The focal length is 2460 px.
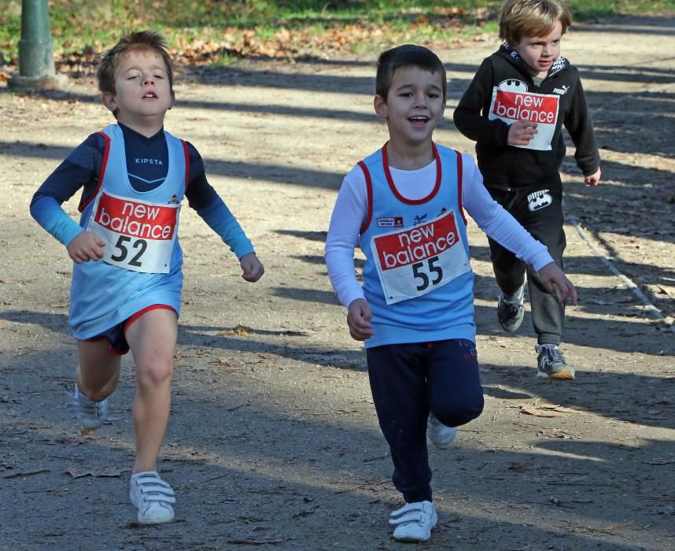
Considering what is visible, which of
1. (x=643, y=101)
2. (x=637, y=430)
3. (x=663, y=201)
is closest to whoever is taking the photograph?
(x=637, y=430)

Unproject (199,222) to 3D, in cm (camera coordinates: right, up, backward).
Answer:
(-104, 40, -1852)

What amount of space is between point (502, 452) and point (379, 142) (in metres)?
14.8

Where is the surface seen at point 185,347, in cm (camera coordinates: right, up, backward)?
(-79, -37, -1274)

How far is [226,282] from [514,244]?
6953mm

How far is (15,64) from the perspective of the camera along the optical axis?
32.0 meters

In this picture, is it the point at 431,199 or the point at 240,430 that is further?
the point at 240,430

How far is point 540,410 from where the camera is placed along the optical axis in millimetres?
10930

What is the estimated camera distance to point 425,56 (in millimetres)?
8273

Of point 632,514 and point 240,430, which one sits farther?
point 240,430

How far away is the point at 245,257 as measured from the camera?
9.01 metres

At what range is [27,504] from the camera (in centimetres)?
863

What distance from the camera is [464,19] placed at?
4647 centimetres

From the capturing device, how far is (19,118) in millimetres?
25312

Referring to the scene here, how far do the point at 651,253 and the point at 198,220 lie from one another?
3580mm

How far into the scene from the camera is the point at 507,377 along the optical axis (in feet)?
39.2

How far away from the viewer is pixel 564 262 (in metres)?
16.5

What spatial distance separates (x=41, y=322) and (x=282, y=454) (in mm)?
3901

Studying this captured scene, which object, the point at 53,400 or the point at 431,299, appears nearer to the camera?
the point at 431,299

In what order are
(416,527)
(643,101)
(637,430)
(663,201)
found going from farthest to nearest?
(643,101), (663,201), (637,430), (416,527)

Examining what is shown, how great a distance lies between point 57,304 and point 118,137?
5.43 m

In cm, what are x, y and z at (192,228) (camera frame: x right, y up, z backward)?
(-107, 34, -1811)

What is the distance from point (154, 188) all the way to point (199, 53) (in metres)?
26.3
